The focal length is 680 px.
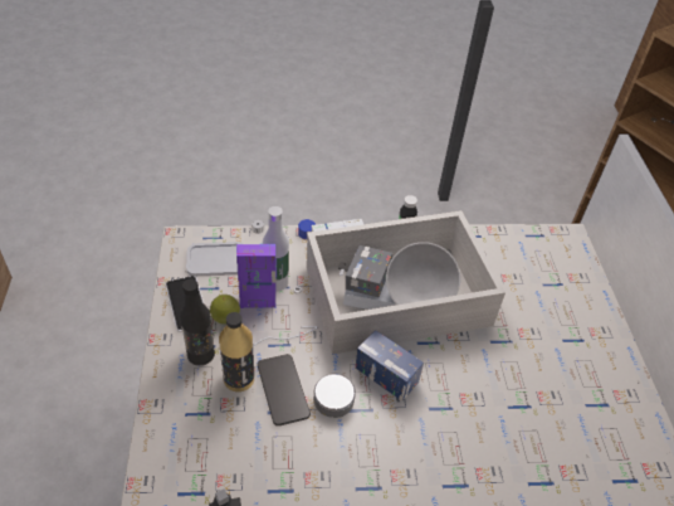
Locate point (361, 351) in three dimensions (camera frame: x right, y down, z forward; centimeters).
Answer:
(5.1, 20.4, 141.1)

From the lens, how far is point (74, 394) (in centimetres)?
230.9

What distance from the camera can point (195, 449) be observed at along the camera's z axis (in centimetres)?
131.7

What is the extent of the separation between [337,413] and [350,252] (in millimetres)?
422

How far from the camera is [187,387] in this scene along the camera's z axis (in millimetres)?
1411

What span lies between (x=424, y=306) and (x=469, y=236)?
0.810ft

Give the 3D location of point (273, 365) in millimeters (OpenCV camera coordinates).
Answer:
(-135, 239, 1450)

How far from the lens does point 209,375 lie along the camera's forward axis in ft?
4.70

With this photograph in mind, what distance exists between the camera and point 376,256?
1.58m

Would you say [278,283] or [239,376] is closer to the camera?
[239,376]

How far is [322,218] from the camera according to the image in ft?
9.74

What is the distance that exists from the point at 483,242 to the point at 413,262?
285 mm

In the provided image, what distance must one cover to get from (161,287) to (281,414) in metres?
0.44

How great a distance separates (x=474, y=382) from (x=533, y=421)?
0.14 meters

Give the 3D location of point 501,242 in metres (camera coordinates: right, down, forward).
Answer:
(0.419, -0.027, 1.755)

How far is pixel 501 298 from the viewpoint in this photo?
149.4cm

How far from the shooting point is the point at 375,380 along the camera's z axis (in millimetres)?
1441

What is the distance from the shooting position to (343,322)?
1414mm
